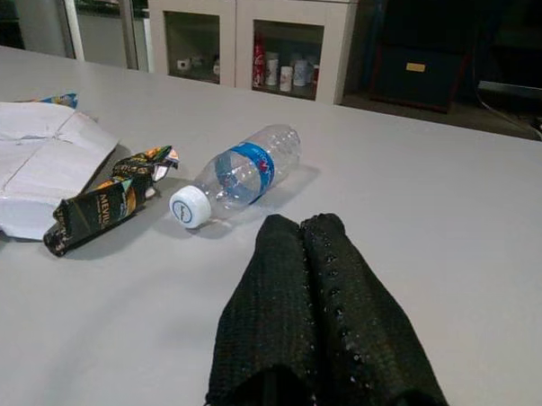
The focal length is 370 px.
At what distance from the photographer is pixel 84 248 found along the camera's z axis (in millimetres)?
252

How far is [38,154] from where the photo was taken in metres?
0.308

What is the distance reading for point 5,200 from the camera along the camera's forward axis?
10.01 inches

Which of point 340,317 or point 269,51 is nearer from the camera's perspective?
point 340,317

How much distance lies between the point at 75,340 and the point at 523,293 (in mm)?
281

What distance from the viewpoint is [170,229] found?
28.0 centimetres

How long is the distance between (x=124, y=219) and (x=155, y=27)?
1180mm

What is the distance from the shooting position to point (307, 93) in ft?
3.810

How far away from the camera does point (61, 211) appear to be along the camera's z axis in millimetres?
230

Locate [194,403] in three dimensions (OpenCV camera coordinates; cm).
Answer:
(-3.5, 9.1, 16.4)

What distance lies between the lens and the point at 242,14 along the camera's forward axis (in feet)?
3.636

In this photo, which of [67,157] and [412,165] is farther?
[412,165]

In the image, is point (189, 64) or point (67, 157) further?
point (189, 64)

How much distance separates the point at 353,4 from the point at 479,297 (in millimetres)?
992

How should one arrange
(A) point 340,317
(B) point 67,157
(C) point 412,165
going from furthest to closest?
(C) point 412,165 > (B) point 67,157 > (A) point 340,317

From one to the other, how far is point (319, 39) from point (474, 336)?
1048 mm

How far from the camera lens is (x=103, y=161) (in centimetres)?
33.6

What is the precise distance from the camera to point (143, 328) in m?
0.200

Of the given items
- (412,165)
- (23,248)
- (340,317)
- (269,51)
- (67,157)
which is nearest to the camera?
(340,317)

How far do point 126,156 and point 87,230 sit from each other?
0.154 meters

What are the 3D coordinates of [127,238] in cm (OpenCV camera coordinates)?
(-10.6, 2.6, 26.6)

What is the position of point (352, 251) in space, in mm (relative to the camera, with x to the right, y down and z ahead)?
(18, 10, 79)

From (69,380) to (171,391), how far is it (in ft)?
0.158
